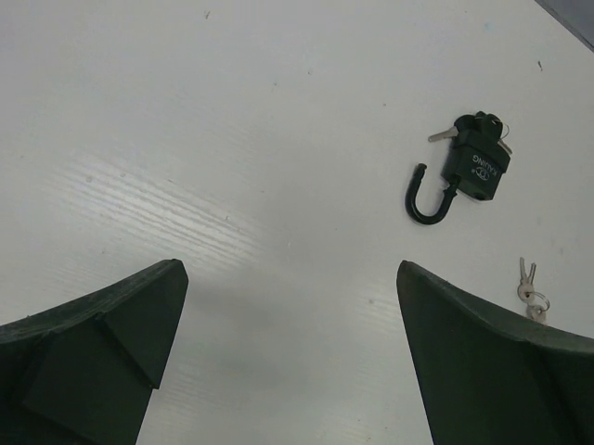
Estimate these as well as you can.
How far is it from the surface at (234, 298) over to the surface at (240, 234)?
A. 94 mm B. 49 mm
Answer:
B
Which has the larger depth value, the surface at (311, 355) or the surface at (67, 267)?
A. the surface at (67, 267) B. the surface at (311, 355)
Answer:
B
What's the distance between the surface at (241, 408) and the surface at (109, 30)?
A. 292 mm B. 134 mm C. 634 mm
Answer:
A
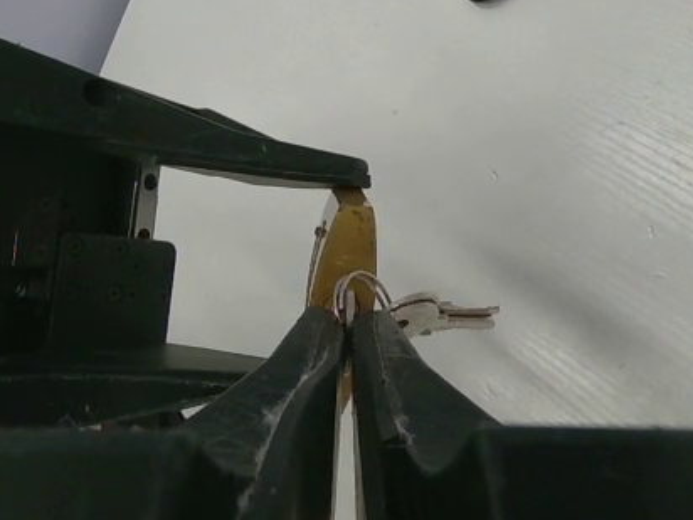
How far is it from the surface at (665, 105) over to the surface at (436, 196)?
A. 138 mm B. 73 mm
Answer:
A
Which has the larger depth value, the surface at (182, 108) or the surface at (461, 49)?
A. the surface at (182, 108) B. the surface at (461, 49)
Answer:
B
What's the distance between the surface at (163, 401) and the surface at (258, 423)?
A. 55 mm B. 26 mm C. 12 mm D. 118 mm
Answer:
D
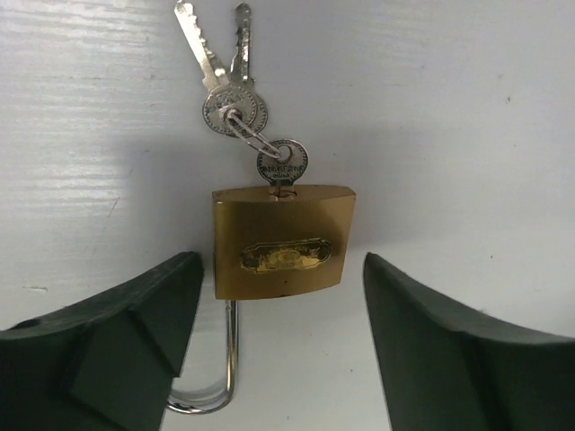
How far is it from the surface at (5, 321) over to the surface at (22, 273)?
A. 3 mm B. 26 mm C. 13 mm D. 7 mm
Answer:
B
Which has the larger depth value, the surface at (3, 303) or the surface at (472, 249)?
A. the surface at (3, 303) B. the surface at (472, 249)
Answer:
B
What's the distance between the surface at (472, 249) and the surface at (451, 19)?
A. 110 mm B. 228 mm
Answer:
A
